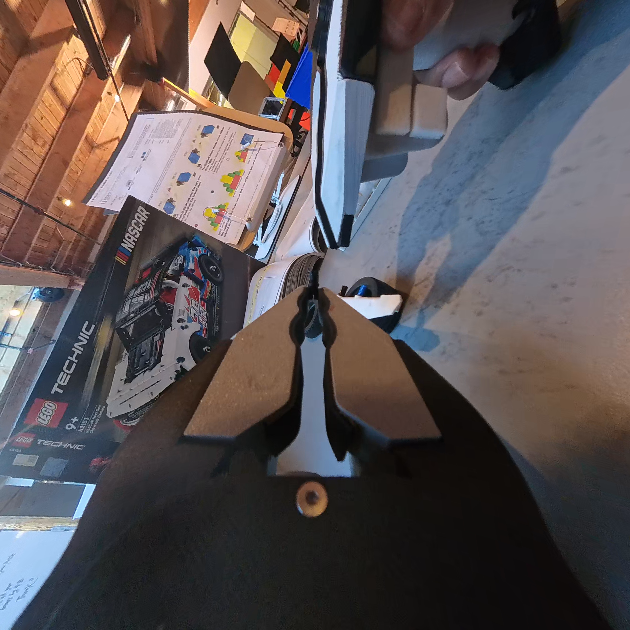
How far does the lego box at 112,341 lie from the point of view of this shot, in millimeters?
426 mm
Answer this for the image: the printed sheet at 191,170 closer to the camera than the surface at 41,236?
yes
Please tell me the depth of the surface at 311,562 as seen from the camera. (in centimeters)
4.2 cm
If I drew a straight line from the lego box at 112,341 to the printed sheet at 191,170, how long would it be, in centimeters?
40.9 cm
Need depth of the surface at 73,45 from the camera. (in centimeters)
376.4 cm
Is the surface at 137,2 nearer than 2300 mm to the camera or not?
no
